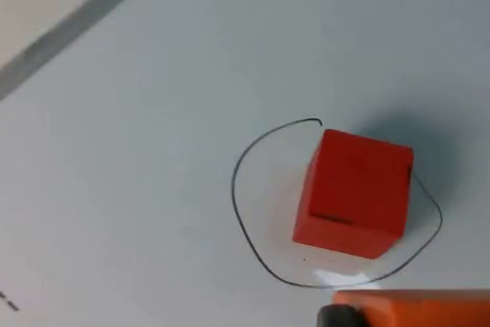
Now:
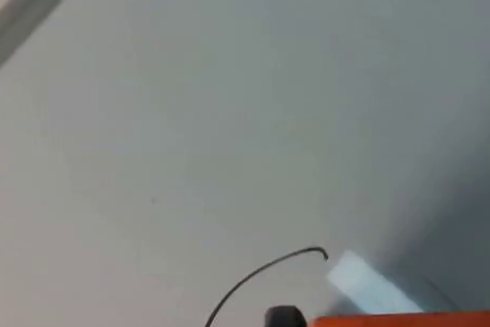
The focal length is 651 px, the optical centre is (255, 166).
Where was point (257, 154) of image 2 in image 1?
[279, 64]
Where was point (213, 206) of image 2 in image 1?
[248, 94]
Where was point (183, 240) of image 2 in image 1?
[227, 113]
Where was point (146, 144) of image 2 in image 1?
[206, 52]
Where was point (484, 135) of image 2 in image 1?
[432, 63]
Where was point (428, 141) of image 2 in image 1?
[395, 64]
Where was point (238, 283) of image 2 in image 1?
[262, 143]
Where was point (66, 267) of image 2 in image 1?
[150, 124]
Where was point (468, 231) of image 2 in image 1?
[416, 122]
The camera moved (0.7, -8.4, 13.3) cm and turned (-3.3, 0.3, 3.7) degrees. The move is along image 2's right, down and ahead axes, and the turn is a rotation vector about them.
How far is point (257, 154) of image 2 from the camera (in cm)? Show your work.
Same point in image 1: (279, 64)
Lens distortion: small
Corrected for the turn = (279, 64) rotated by (3.3, -0.3, -3.7) degrees = (268, 24)
Disparity in y = 24 − 154 = -130 px
Pixels from centre = 24 − 166 = -142 px
Depth = (focal length × move down − pixels from centre × move ahead) / disparity = (651 × (-8.4) − (-142) × 13.3) / (-130) = (-5468.4 − (-1888.6)) / (-130) = -3579.8 / (-130) = 27.5 cm
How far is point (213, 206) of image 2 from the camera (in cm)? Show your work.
Same point in image 1: (248, 94)
Lens distortion: small
Corrected for the turn = (248, 94) rotated by (3.3, -0.3, -3.7) degrees = (239, 56)
Disparity in y = 56 − 206 = -150 px
Pixels from centre = 56 − 166 = -110 px
Depth = (focal length × move down − pixels from centre × move ahead) / disparity = (651 × (-8.4) − (-110) × 13.3) / (-150) = (-5468.4 − (-1463)) / (-150) = -4005.4 / (-150) = 26.7 cm
